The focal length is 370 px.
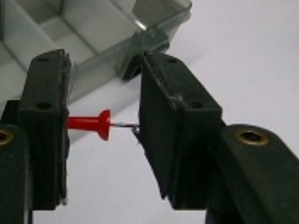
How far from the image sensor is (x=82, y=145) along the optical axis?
0.664ft

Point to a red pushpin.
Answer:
(92, 124)

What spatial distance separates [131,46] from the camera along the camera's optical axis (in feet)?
0.68

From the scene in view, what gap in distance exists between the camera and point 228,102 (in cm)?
25.7

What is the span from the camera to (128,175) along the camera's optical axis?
203 millimetres

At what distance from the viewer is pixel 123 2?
262 mm

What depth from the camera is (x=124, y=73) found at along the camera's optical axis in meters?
0.23

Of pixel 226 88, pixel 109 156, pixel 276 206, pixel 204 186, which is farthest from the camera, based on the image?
pixel 226 88

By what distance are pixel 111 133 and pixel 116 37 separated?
0.187 feet

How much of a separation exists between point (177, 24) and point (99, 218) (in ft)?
0.40

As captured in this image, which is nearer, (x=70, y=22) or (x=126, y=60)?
(x=126, y=60)

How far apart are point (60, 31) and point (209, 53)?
109mm

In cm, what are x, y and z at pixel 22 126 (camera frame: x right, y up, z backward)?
(-2.4, -0.3, -6.8)

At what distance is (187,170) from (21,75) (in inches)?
6.38

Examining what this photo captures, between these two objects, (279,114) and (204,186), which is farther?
(279,114)

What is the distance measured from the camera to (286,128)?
0.857 feet

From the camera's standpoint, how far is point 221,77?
0.876ft

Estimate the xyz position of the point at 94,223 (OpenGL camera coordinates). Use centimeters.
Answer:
(-2.7, -5.4, -18.2)
